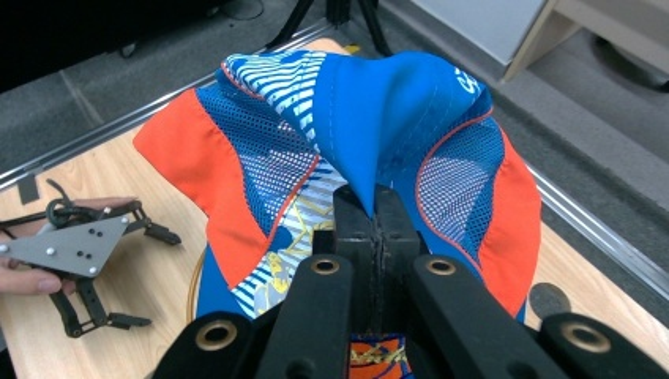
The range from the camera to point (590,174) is 122 centimetres.
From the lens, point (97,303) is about 34 centimetres away.
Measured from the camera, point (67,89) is 135 centimetres away.
